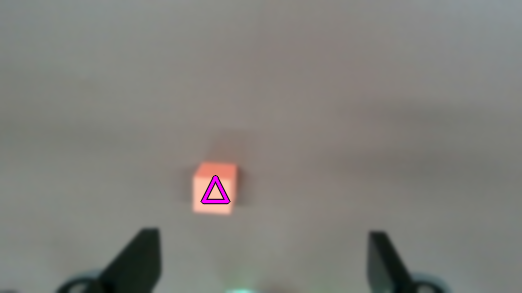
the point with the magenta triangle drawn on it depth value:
56.6 cm
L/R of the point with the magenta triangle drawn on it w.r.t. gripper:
left
